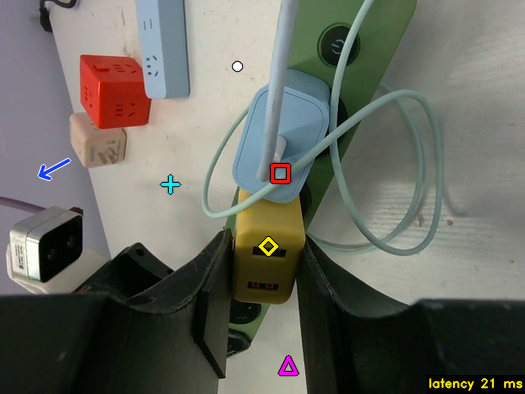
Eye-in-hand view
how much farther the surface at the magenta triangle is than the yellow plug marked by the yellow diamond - 18.3 cm
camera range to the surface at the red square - 12.5 cm
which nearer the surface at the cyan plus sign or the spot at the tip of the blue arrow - the surface at the cyan plus sign
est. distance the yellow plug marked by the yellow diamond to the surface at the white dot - 18.6 cm
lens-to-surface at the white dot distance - 25.8 cm
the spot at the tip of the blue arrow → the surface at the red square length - 65.4 cm
